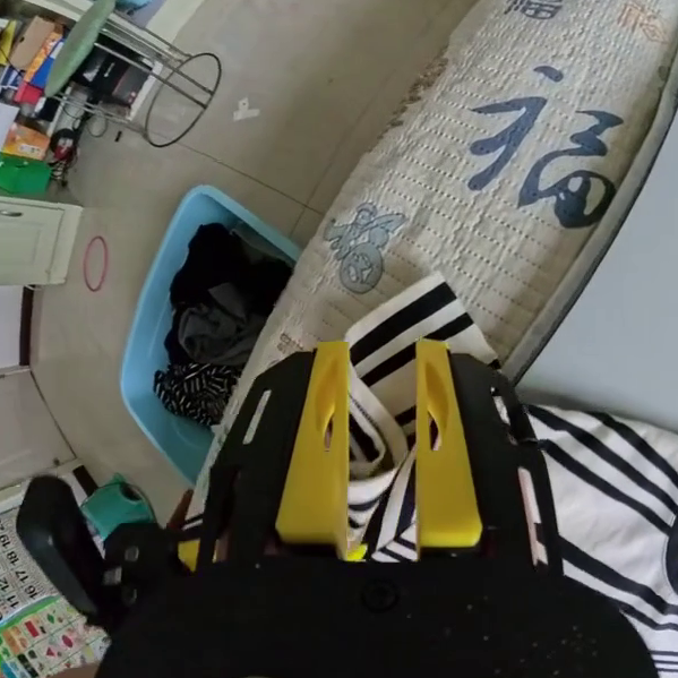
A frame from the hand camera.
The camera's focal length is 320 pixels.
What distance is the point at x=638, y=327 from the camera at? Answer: Depth: 131 millimeters.
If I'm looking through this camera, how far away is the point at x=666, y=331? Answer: That's 122 millimeters.
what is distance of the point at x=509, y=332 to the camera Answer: That's 187 millimeters.
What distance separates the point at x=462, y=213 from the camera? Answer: I'd estimate 196 millimeters.
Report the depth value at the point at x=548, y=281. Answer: Roughly 172 millimeters from the viewpoint.
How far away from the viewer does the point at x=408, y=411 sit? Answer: Close to 205 millimeters.
